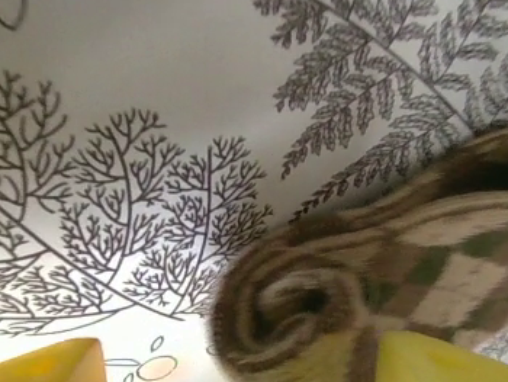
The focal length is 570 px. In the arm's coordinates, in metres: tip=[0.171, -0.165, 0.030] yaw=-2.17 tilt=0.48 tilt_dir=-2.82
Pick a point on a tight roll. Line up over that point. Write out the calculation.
Tight roll: pixel (302, 333)
Where the gripper would land: (236, 350)
Offset right in the image: about 0.011 m
Offset up in the image: about 0.002 m
Image right, in the arm's axes = (cos(yaw), sin(yaw)) = (cos(-2.17), sin(-2.17)) = (-0.564, -0.826)
Image up, in the arm's axes = (-sin(yaw), cos(yaw)) = (0.826, -0.564)
Move = offset right * image right + offset up * image up = 0.011 * (-0.564, -0.826) + 0.002 * (0.826, -0.564) = (-0.005, -0.010) m
Goal = tip + move = (0.171, -0.165) + (-0.005, -0.010) = (0.166, -0.175) m
Distance to move = sqrt((-0.005)^2 + (-0.010)^2) = 0.011 m
Lined up already (within 0.02 m)? 0.011 < 0.02, so yes
